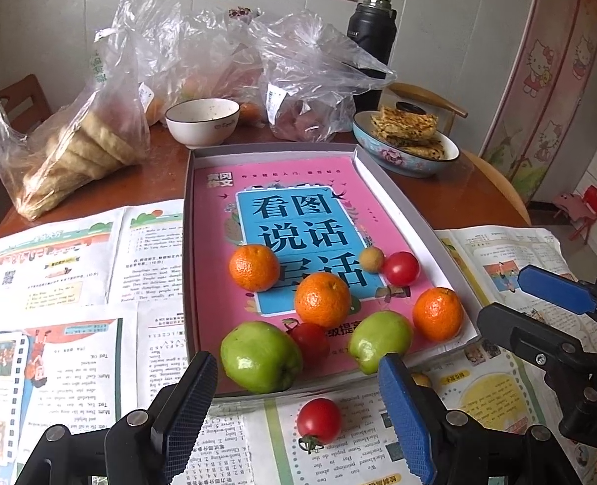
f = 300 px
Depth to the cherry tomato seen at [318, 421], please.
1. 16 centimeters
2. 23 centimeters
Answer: 1
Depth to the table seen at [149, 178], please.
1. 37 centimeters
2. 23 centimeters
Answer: 1
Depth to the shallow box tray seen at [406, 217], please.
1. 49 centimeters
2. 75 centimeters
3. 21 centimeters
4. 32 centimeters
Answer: 4
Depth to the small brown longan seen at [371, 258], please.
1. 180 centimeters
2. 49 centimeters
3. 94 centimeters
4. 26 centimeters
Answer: 4
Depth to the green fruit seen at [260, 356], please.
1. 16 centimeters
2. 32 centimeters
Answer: 1
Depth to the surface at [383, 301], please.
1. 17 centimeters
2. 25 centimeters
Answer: 2
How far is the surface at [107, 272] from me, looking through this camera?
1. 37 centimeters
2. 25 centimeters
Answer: 2
